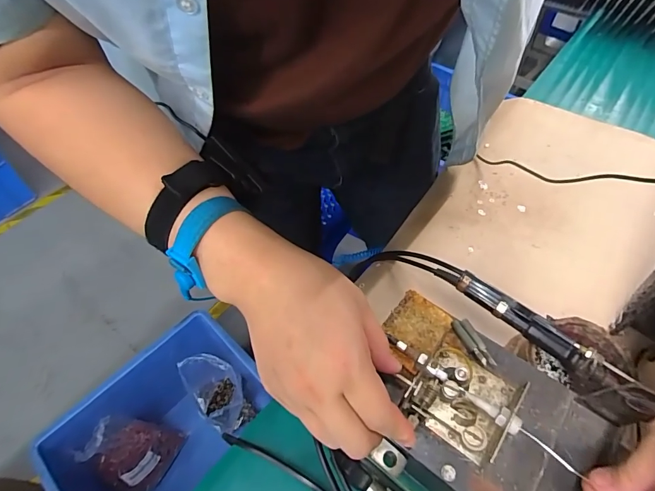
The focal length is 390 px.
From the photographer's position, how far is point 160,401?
100.5cm

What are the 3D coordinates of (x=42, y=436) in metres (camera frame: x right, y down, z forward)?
(-0.569, 0.380, 0.780)

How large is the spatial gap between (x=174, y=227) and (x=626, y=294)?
1.485 ft

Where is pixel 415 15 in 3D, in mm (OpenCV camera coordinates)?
(55, -144, 244)

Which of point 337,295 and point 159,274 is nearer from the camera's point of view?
point 337,295

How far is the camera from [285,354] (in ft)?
0.809

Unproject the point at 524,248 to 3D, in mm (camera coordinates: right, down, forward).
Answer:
(224, 3, 456)

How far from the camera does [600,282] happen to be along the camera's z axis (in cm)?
43.1

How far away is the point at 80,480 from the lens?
80.5 cm

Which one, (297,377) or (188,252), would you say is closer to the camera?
(297,377)

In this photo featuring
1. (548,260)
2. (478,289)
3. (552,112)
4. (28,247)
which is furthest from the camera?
(28,247)

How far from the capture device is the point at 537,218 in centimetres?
48.0

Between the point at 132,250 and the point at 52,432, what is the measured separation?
2.059 feet

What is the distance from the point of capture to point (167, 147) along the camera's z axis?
0.945 feet

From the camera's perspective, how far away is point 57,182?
59.75 inches

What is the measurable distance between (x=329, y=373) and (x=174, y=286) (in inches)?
46.77

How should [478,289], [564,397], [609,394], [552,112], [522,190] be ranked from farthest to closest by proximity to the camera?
[552,112] > [522,190] > [478,289] > [564,397] > [609,394]

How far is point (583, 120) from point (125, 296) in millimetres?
1267

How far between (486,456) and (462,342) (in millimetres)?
80

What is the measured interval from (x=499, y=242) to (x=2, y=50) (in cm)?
47.9

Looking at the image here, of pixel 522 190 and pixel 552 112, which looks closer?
pixel 522 190

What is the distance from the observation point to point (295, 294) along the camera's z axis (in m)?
0.252

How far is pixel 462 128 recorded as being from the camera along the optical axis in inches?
21.56
